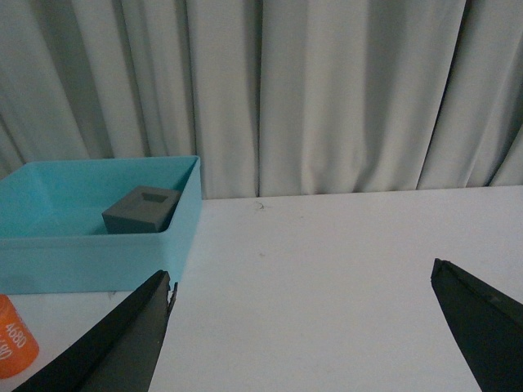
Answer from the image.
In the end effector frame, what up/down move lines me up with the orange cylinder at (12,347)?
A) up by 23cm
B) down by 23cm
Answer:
B
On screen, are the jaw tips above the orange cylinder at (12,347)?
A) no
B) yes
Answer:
B
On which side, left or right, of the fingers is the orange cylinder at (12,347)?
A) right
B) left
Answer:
B
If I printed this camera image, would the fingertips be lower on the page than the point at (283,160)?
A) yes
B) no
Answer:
A
